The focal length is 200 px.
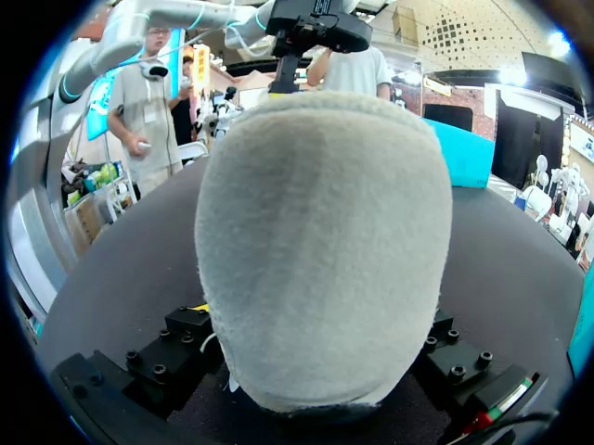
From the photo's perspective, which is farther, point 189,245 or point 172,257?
point 189,245

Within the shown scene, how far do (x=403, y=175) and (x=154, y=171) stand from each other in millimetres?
1043

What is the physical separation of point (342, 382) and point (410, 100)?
6.001 meters

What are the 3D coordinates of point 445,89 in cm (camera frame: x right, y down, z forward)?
(420.0, -429.1, 375.4)

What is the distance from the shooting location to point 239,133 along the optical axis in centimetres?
3.9

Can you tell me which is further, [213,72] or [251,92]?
[251,92]

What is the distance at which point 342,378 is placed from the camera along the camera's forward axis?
0.040 meters

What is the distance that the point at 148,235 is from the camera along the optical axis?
217 mm

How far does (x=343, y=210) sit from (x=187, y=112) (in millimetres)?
2893

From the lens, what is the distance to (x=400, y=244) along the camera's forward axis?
39mm

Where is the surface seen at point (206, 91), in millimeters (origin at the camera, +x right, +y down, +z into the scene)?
(-2324, -3074, 3124)

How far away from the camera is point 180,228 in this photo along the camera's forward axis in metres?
0.231

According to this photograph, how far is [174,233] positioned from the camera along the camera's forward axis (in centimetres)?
22.1

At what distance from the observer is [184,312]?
7.1 cm

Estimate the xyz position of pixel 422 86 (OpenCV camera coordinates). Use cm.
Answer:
(322.2, -404.9, 378.3)

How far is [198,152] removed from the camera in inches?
64.96

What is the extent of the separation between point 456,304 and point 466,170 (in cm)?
39.6

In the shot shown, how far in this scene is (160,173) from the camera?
0.720 m

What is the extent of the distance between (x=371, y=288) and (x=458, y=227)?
26.1cm

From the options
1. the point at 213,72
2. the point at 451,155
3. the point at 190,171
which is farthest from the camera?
the point at 213,72

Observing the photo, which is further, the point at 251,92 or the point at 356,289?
the point at 251,92

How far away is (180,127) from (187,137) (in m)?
0.207

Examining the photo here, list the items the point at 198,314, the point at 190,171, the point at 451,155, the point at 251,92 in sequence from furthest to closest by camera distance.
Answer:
the point at 251,92 > the point at 190,171 > the point at 451,155 > the point at 198,314
